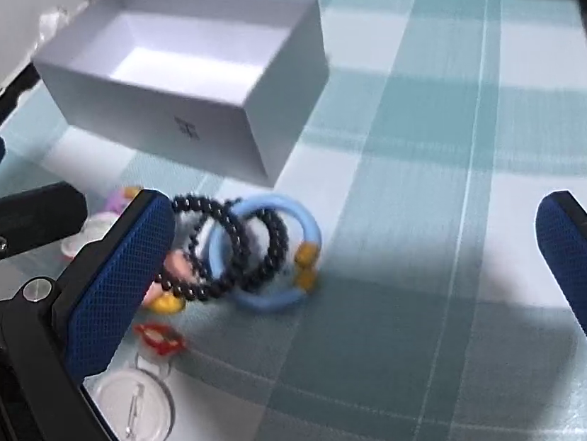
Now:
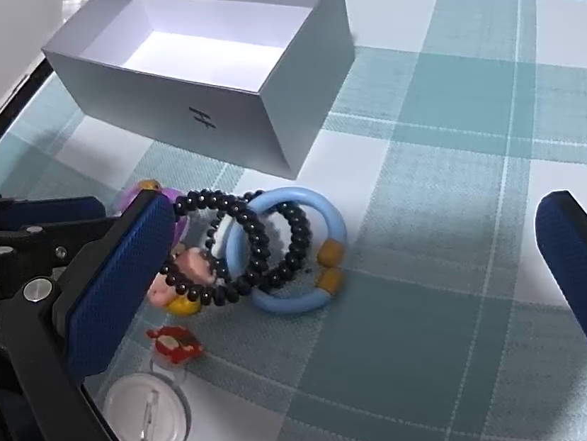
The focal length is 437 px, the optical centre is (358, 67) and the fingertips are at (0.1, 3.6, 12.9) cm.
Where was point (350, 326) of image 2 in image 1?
[325, 322]
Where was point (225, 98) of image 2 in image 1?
[210, 110]
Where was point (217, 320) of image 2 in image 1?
[199, 316]
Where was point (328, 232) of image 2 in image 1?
[304, 236]
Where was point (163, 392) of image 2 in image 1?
[148, 386]
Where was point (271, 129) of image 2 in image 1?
[252, 140]
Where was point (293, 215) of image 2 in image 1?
[271, 220]
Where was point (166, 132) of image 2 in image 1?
[150, 142]
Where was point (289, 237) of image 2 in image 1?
[268, 241]
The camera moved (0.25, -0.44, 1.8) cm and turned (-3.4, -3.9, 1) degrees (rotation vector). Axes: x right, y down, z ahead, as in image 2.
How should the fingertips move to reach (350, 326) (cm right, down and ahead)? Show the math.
Match in image 1: (325, 322)
Lens distortion: large, but it mostly cancels out here
With the camera's turn undone = (325, 322) rotated by (3.4, 3.9, -1) degrees = (359, 288)
Parallax in y = 288 − 326 = -38 px
Pixels from centre = 288 − 67 = 221 px
Depth = (focal length × move down − pixels from centre × move ahead) ÷ parallax = (437 × (-0.44) − 221 × 1.8) ÷ (-38) = (-192.28 − 397.8) ÷ (-38) = -590.08 ÷ (-38) = 15.5 cm
Right of the camera ≈ -0.3 cm
Down from the camera ≈ 10.5 cm
From the fingertips = (right, down, depth) − fingertips = (-0.3, 10.5, 15.5) − (0.1, 3.6, 12.9) = (-0.4, 6.9, 2.6) cm
Between the fingers? no
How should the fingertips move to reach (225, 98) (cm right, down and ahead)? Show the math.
Match in image 1: (210, 110)
Lens distortion: too large to triangulate
Depth ≈ 18.5 cm
Right of the camera ≈ -5.8 cm
Down from the camera ≈ 1.4 cm
From the fingertips = (right, down, depth) − fingertips = (-5.8, 1.4, 18.5) − (0.1, 3.6, 12.9) = (-5.9, -2.2, 5.6) cm
Between the fingers? no
